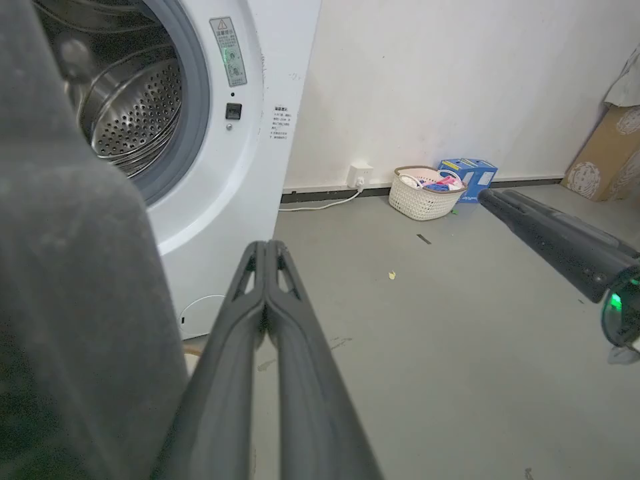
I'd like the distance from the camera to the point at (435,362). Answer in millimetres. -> 813mm
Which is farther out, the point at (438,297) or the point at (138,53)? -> the point at (438,297)
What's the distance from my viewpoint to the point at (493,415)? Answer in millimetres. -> 737mm
